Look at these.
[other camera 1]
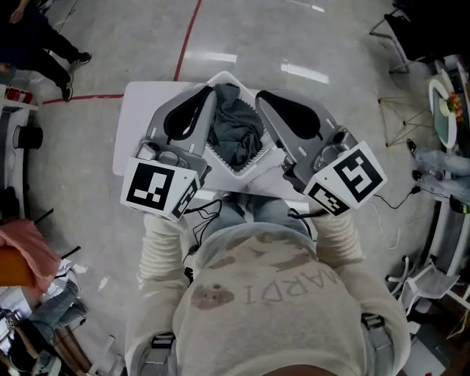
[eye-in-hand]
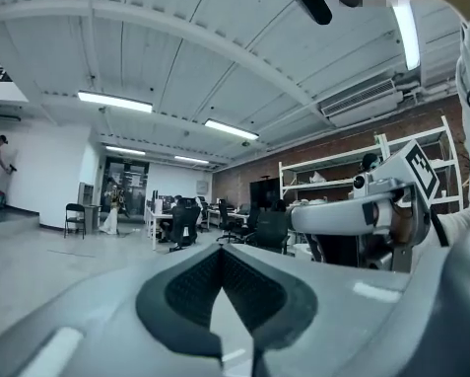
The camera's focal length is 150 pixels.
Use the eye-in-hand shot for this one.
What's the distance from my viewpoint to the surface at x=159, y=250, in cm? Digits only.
288
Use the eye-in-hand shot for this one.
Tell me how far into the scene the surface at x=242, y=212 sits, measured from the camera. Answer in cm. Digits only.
475
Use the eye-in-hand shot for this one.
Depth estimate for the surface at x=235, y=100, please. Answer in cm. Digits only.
249
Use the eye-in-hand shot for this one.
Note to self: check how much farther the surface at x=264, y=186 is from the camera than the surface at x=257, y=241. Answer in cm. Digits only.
175
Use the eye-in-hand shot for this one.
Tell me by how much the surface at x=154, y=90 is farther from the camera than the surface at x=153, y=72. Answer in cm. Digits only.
41
